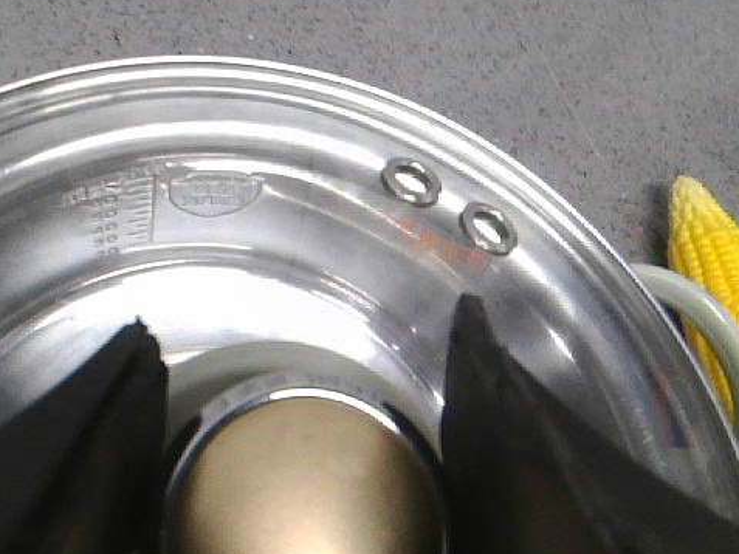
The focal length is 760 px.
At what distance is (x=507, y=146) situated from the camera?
394 mm

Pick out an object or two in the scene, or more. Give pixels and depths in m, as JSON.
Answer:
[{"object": "knob", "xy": [305, 502], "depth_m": 0.099}]

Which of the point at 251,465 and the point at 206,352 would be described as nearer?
the point at 251,465

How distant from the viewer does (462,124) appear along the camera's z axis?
0.391 meters

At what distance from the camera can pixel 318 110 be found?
20.6 cm

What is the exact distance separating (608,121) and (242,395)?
36.2 cm

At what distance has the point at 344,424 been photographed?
10.4 centimetres

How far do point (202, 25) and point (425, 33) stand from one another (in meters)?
0.121

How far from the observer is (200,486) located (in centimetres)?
9.9

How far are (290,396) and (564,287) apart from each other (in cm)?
13.0

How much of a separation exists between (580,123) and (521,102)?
0.112 ft

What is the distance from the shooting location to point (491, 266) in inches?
8.69

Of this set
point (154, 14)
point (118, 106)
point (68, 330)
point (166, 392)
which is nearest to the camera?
point (166, 392)

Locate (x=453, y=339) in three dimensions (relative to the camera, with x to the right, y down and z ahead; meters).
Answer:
(0.013, 0.010, 0.125)

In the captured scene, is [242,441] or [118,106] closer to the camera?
[242,441]

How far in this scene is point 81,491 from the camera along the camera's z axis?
0.270ft

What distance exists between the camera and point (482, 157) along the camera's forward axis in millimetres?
210

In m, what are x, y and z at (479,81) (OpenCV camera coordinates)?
(0.059, -0.105, 0.405)
